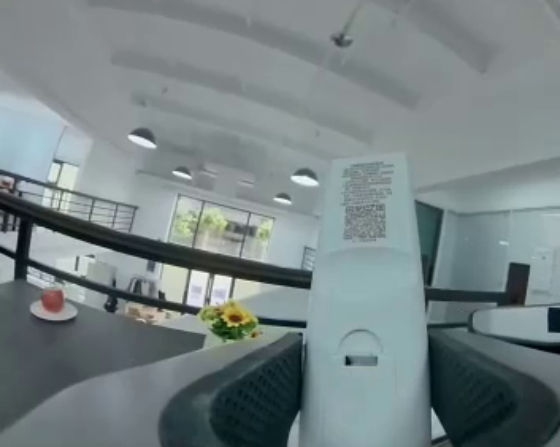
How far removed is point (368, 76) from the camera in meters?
3.20

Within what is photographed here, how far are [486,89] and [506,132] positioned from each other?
2.639 ft

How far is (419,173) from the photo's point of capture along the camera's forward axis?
3032mm

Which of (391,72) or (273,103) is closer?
(391,72)

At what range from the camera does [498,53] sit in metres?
1.63

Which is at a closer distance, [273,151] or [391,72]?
[391,72]

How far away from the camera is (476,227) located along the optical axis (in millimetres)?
3645

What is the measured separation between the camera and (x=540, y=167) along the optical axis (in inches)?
50.42

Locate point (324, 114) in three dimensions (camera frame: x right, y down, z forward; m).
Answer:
(0.828, -2.277, 4.721)

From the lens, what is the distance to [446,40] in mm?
1832

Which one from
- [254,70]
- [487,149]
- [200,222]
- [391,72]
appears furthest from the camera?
[200,222]

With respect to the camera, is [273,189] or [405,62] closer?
[405,62]

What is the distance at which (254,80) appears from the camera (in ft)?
13.99

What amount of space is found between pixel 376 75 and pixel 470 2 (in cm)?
180.5

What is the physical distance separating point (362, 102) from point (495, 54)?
2387mm

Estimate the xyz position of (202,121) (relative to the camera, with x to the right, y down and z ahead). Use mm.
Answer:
(-1935, -2374, 5684)

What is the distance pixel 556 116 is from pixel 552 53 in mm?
794

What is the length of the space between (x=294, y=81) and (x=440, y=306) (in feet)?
17.23

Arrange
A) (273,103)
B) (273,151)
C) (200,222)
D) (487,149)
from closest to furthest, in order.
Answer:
(487,149), (273,103), (273,151), (200,222)

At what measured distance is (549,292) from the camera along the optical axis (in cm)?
197.0

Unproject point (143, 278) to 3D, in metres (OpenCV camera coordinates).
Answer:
(-4.567, 1.765, 7.995)

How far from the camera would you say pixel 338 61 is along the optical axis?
3.12 meters

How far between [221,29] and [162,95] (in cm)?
287.8
